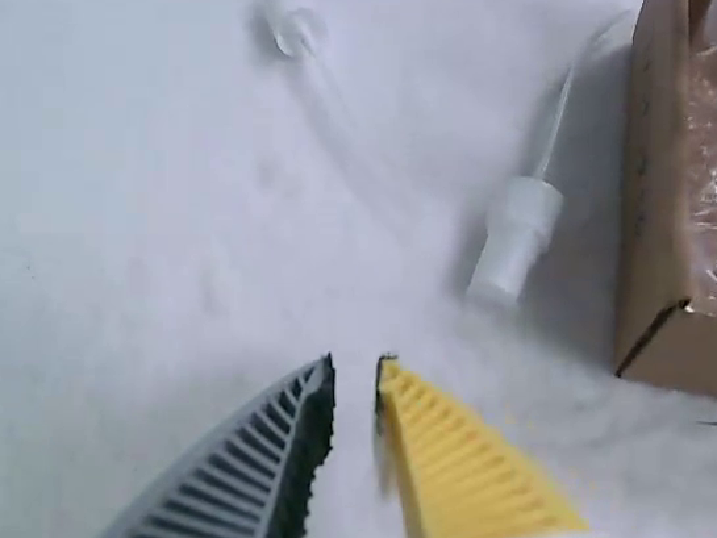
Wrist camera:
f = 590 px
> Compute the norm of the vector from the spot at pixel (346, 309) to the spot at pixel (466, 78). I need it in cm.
12.0cm
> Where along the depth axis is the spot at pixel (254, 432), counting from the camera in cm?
10.4cm
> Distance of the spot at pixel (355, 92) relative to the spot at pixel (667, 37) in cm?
12.1cm
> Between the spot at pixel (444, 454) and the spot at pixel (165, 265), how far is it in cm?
14.8cm
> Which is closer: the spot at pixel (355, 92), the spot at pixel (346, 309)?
the spot at pixel (346, 309)
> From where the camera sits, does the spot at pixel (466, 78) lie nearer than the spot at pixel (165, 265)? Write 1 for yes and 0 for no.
0
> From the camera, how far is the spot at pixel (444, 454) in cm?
10.1cm
